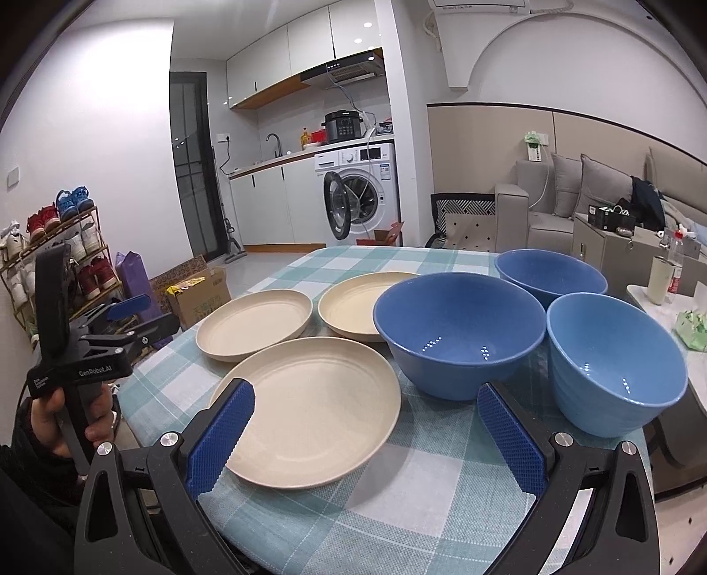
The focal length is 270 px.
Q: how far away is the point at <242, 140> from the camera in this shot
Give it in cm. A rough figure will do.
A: The point at <242, 140> sits about 235 cm away.
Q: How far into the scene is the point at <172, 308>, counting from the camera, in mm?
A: Approximately 1162 mm.
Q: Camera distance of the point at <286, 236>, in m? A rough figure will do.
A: Roughly 2.40 m from the viewpoint.
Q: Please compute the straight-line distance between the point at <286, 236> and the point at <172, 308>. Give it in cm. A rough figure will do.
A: Somewhere around 143 cm.
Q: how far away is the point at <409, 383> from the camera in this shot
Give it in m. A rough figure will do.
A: 0.28 m, roughly.
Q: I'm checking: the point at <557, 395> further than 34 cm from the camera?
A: nope
